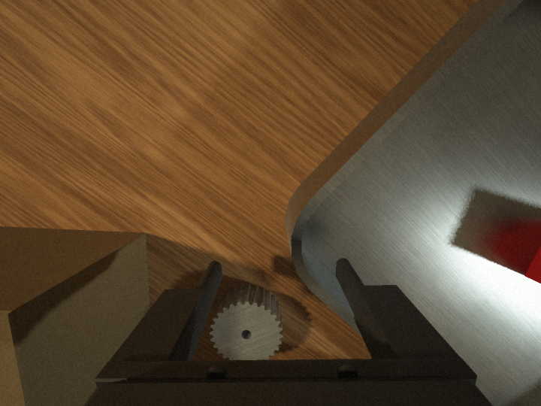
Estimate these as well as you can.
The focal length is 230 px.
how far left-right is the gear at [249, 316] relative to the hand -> Just about 1.9 centimetres left.
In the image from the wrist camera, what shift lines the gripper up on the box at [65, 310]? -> Slide 9.5 centimetres left and 0.1 centimetres down.
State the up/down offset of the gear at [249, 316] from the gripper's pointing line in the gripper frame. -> Approximately 4.1 centimetres down.
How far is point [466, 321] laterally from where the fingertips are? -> I'd say 14.3 centimetres right.
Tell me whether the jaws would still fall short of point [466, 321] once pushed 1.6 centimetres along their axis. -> yes
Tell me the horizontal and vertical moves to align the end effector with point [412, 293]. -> The move is 10.0 centimetres right and 3.6 centimetres down.
